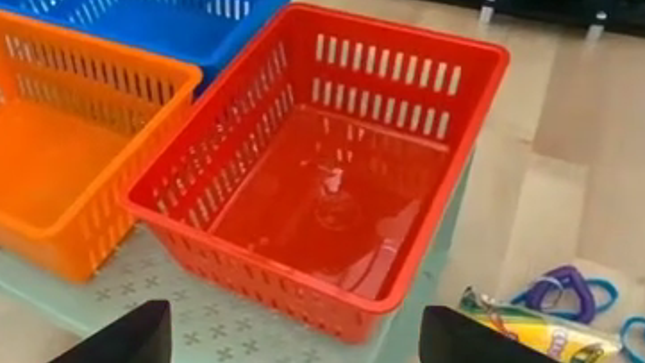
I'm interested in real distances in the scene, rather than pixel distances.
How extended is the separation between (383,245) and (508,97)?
36.2 cm

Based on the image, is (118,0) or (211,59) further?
(118,0)

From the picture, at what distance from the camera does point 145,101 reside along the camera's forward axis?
29.2 cm

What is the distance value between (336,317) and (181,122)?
11.3 cm

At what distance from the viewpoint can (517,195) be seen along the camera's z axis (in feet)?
1.642

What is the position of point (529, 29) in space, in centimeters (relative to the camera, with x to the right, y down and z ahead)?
(21.6, -16.0, 66.5)

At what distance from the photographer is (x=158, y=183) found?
232mm

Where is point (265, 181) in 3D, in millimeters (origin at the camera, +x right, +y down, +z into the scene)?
(-30, 0, 298)

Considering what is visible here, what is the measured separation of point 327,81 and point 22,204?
17.3 centimetres

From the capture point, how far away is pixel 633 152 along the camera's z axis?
1.767 ft

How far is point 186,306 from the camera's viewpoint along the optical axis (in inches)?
9.74

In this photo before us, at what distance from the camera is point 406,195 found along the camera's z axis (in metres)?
0.295

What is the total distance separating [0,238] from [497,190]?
390mm

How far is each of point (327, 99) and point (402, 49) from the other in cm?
5.2

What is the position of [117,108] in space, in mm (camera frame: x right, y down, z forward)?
(-111, -40, 304)

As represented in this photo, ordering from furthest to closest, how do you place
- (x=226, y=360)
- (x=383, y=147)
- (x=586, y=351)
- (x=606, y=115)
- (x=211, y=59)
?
(x=606, y=115)
(x=586, y=351)
(x=383, y=147)
(x=211, y=59)
(x=226, y=360)

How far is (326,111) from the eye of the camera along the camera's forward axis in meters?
0.330

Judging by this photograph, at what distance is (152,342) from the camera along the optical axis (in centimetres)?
8.5

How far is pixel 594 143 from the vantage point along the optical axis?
54.4 cm

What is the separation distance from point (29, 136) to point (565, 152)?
1.430 ft

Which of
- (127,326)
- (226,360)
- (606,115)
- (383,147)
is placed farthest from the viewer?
(606,115)

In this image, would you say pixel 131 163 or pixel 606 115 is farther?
pixel 606 115

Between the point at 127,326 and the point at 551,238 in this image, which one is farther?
the point at 551,238
